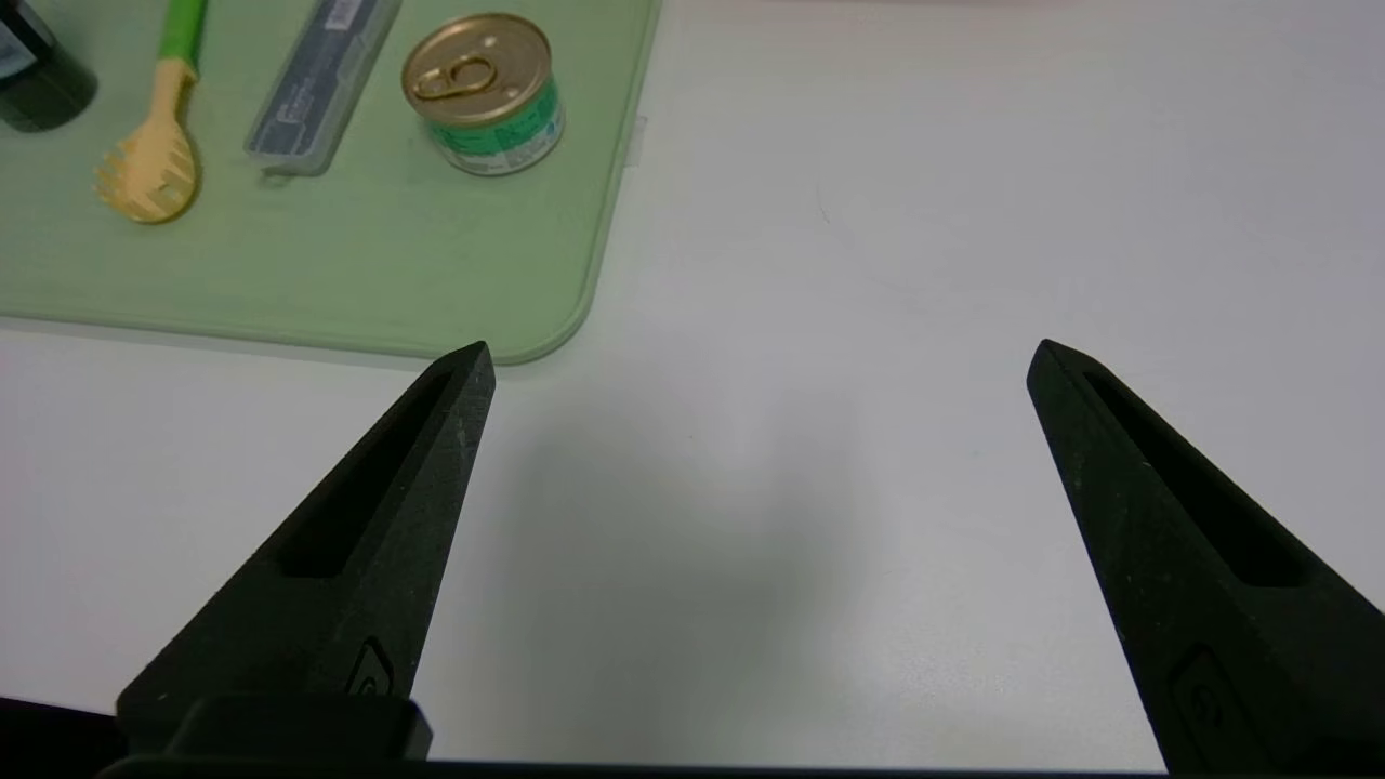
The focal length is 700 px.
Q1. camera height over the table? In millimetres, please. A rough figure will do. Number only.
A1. 249

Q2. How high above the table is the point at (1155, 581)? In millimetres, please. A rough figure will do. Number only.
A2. 162

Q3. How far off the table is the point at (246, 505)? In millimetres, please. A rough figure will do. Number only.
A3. 0

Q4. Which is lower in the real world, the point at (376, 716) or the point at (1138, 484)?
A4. point at (1138, 484)

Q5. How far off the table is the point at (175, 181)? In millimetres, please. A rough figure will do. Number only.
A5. 16

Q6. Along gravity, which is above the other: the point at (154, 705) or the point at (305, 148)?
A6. point at (154, 705)

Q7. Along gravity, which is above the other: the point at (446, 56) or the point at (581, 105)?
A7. point at (446, 56)

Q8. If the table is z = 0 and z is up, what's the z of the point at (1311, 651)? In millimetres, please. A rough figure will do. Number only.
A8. 177

